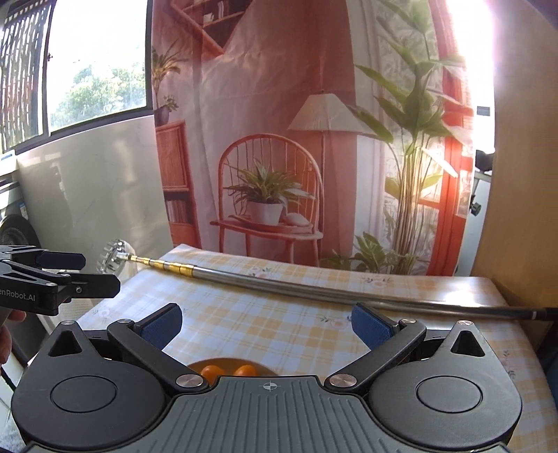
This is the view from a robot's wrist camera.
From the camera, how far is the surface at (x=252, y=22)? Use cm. 65.7
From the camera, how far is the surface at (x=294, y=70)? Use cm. 69.2
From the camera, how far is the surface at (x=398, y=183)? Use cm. 71.4
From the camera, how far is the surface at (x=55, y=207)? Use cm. 110.6
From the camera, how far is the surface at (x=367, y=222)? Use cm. 81.4
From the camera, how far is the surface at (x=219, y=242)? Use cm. 110.5
